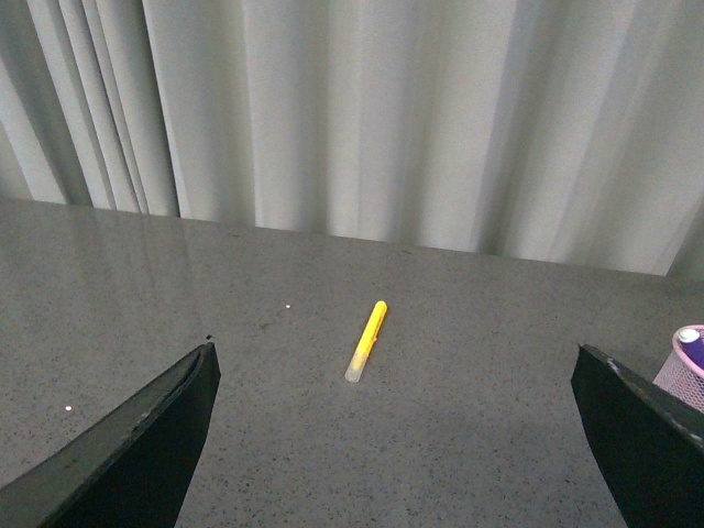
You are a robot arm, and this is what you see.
Input: What distance separates the spot at pixel [89, 226] from the camera?
(A) 47.2 centimeters
(B) 71.9 centimeters
(C) 20.3 centimeters
(D) 31.0 centimeters
Output: (B)
Input: The spot at pixel [47, 371] — depth?
(A) 44.4 centimeters
(B) 19.7 centimeters
(C) 66.7 centimeters
(D) 29.6 centimeters
Output: (A)
Input: what depth is the spot at pixel [230, 321] at
(A) 101.9 centimeters
(B) 52.3 centimeters
Output: (B)
Input: Estimate, in the real 3D scene, the distance from the spot at pixel [47, 371] to the spot at pixel [464, 426].
(A) 41.9 centimeters
(B) 26.9 centimeters
(C) 17.2 centimeters
Output: (A)
Input: Taking the spot at pixel [464, 426] as the closer one, how much farther is the spot at pixel [700, 316]?
(A) 17.4 centimeters
(B) 31.9 centimeters
Output: (A)
Input: At what distance from the camera does the spot at pixel [397, 146] appear?
(A) 63.0 centimeters
(B) 108.4 centimeters
Output: (A)
